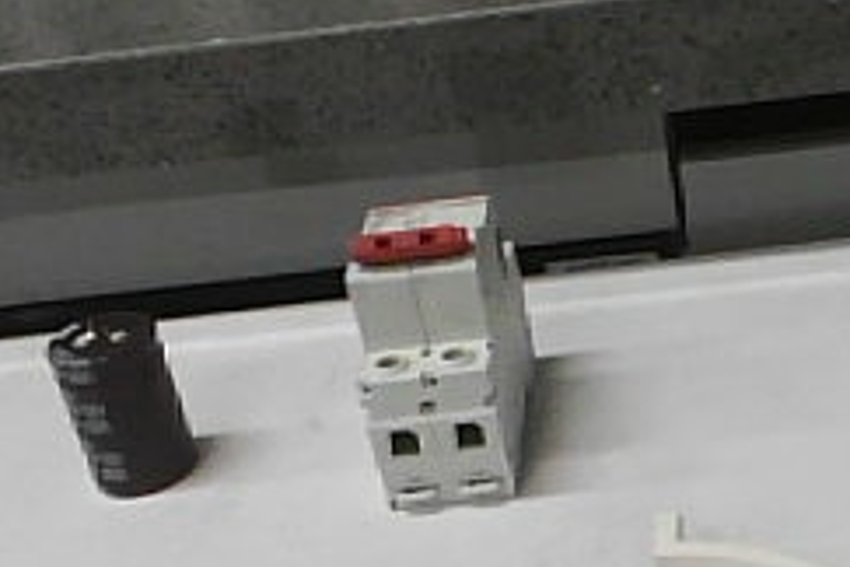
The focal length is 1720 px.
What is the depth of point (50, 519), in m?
0.491
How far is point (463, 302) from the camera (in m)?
0.455
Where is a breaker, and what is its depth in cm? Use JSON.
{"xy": [435, 288], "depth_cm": 45.3}
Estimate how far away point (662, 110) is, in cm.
54.6
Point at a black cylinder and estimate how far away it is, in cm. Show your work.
Pixel: (110, 362)
Endpoints: (92, 316), (154, 491)
Size in pixels = √((154 - 92)² + (491 - 316)²) = 186 px
Actual size ≈ 5.2 cm
Distance = focal length × actual size / size in pixels = 1720 × 5.2 / 186 = 48.1 cm
